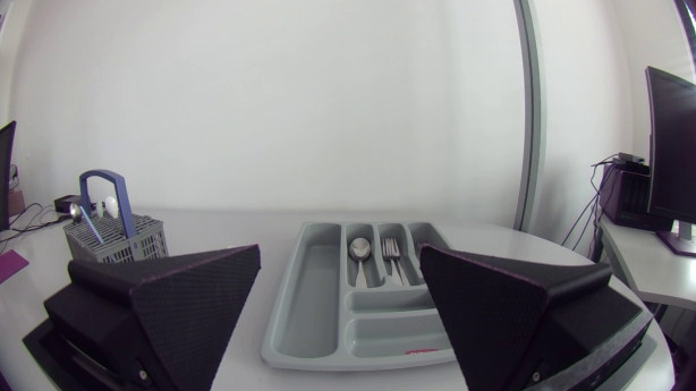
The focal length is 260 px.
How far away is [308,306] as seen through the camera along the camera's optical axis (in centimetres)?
35.7

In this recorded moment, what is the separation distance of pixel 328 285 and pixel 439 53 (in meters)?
0.76

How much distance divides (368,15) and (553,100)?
31.82 inches

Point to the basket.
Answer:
[113, 234]

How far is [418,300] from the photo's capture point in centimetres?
33.0

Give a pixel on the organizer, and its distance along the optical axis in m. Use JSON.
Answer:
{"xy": [359, 290], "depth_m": 0.330}

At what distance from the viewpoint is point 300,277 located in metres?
0.43

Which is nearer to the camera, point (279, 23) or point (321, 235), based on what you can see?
point (321, 235)

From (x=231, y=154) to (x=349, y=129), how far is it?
38.4 cm

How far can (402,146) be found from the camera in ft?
2.58

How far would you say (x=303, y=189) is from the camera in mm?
802

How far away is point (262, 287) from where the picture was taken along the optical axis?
0.40m

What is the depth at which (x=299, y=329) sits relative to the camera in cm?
30.8

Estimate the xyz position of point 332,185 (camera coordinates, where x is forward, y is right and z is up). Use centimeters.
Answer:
(80.3, -4.8, 3.2)

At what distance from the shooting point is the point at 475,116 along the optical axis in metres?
0.77

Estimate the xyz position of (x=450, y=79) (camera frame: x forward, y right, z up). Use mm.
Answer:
(739, 339, 376)

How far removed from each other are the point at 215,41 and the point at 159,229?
66.9 cm

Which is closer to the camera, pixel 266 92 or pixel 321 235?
pixel 321 235

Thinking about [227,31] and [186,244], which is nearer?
[186,244]
